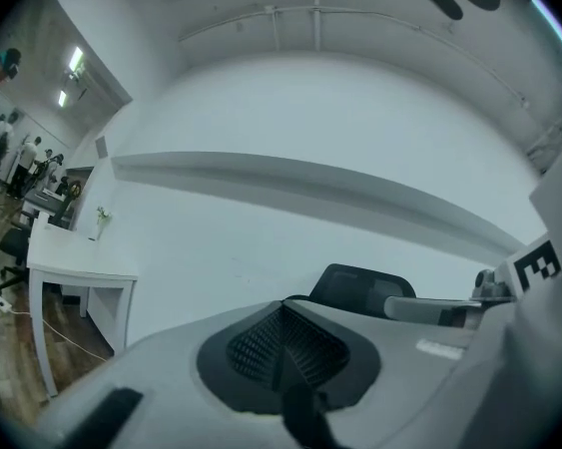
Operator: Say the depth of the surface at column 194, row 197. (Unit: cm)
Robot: 74.1 cm.
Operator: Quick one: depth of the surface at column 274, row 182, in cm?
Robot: 70.3 cm.
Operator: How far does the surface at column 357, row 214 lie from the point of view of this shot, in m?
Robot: 0.610 m.
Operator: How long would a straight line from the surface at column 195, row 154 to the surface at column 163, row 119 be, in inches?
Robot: 27.4 in.
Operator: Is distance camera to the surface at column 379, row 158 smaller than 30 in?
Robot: Yes.
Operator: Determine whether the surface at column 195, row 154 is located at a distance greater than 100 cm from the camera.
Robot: No.
